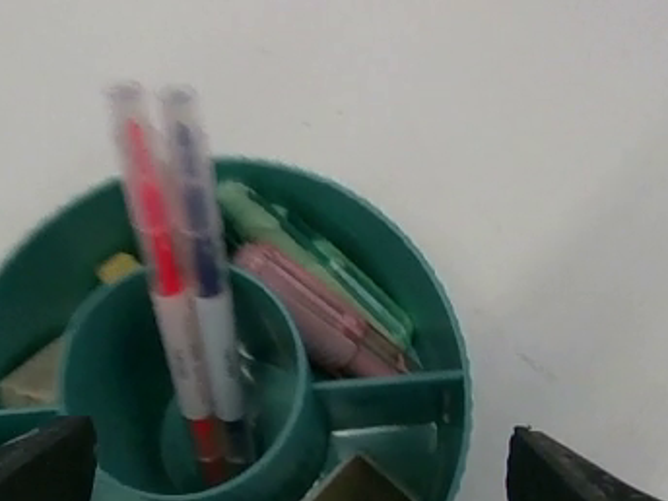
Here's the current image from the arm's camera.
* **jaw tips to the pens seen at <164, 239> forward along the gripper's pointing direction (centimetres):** 6
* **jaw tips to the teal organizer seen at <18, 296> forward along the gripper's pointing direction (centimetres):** 8
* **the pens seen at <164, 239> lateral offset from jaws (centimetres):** left 3
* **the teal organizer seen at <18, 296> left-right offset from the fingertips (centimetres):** left 9
